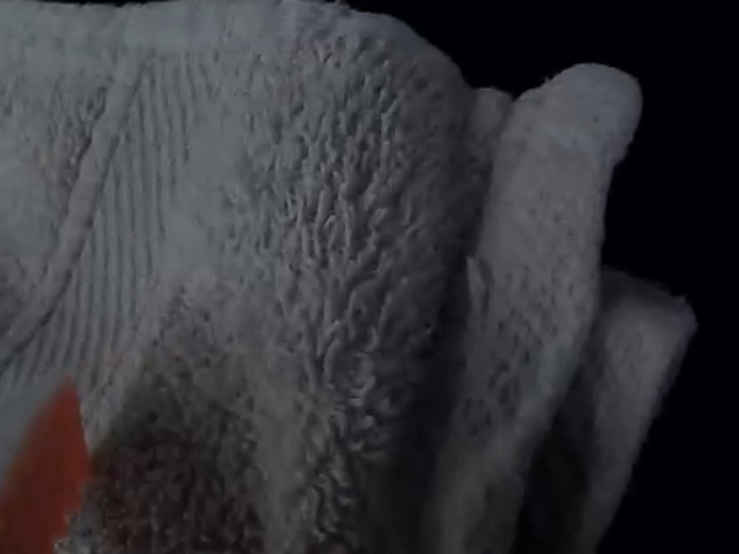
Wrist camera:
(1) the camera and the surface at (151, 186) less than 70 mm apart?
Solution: No
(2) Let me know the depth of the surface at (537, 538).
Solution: About 122 mm
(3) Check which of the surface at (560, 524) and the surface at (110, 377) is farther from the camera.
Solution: The surface at (110, 377)
